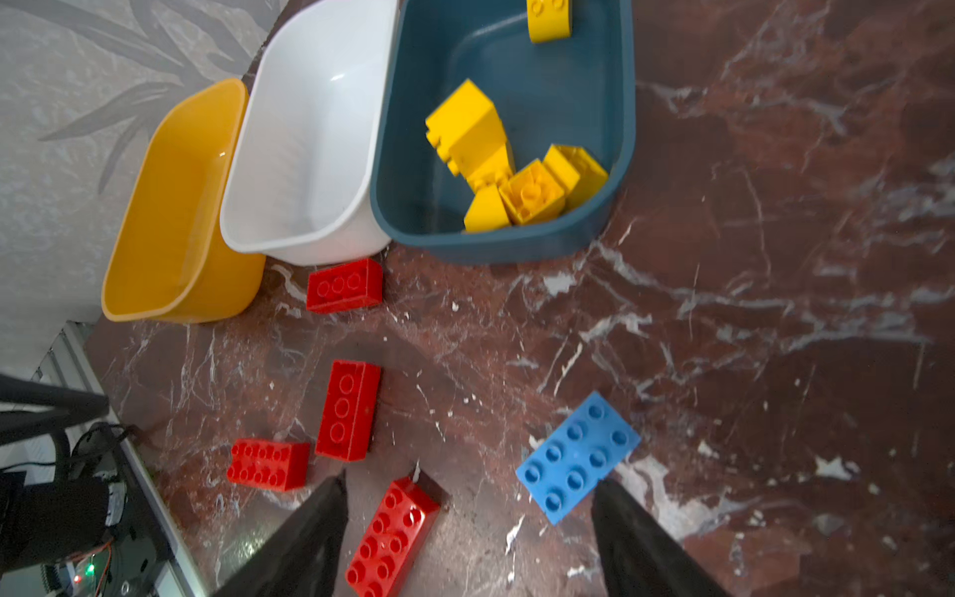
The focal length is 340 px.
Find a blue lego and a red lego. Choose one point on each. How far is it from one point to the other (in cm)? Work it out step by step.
Blue lego: at (595, 438), depth ≈ 18.3 cm
Red lego: at (403, 521), depth ≈ 20.8 cm
Gap across the image ≈ 12.3 cm
Depth gap = 20.8 − 18.3 = 2.5 cm
Total distance = √(gap across the image² + depth gap²) = √(12.3² + 2.5²) = 12.6 cm
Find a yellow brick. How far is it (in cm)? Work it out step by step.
Pixel: (545, 23)
Edges: (528, 21), (570, 21)
Span in the image = 570 − 528 = 42 px
Actual span ≈ 3.3 cm
Distance = focal length × actual span / span in the image = 340 × 3.3 / 42 = 26.7 cm
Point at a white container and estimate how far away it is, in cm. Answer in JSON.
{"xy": [296, 208], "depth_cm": 35.2}
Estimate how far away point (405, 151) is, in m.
0.258
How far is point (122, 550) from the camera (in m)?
0.313
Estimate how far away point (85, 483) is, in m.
0.317
